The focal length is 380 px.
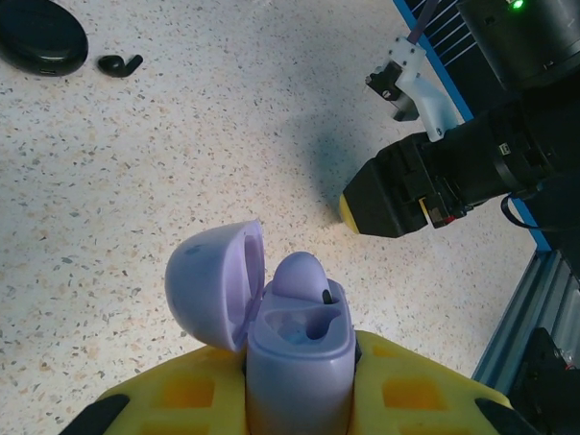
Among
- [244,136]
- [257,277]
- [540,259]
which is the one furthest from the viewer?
[540,259]

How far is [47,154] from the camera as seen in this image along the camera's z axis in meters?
0.21

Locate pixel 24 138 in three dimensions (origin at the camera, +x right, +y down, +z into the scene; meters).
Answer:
(-0.146, -0.043, 0.206)

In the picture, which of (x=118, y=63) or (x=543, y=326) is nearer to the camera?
(x=118, y=63)

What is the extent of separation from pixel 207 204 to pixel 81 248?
0.08 m

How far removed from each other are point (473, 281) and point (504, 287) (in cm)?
7.1

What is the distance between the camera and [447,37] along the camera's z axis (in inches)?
24.43

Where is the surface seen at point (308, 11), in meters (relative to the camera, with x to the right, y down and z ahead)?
(0.022, -0.239, 0.429)

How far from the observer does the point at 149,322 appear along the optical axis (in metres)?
0.21

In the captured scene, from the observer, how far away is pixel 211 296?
0.206 feet

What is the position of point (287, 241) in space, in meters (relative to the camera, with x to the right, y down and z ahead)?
(-0.002, 0.018, 0.287)

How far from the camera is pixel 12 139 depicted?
20.2 centimetres

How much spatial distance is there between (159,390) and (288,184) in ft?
0.83

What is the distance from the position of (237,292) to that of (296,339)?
1.5 cm

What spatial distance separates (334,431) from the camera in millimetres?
65

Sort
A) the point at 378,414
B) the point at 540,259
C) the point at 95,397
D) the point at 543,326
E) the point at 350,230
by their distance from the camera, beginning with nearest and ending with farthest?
the point at 378,414, the point at 95,397, the point at 350,230, the point at 543,326, the point at 540,259

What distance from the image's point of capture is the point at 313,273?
83 mm

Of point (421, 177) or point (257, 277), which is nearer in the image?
point (257, 277)

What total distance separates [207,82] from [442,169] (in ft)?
0.63

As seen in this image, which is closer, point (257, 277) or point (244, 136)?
point (257, 277)

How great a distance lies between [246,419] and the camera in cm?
6.5

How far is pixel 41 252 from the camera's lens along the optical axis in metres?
0.19

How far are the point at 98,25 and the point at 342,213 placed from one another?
224 millimetres
